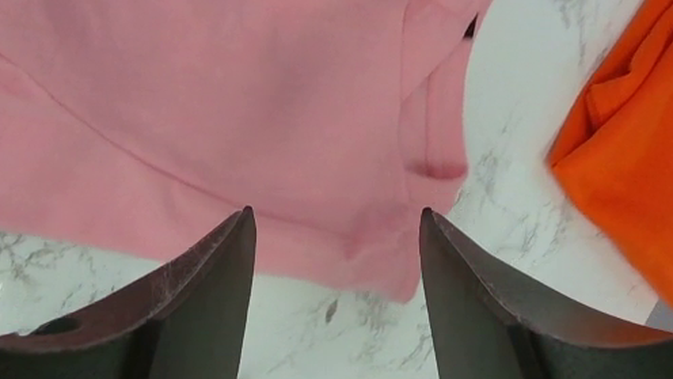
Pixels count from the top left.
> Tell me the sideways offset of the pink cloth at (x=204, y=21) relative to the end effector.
5.5 centimeters left
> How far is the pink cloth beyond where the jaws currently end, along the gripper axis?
10.4 centimeters
